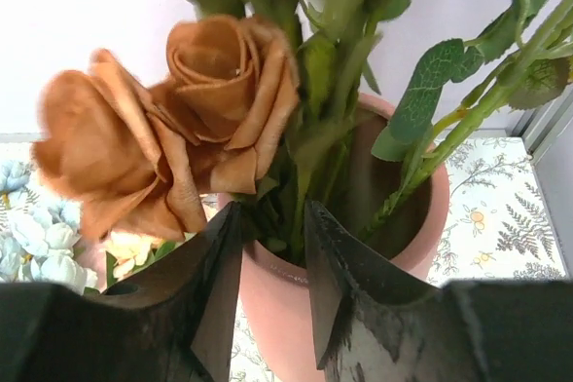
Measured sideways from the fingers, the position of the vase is 0.1 cm to the right.
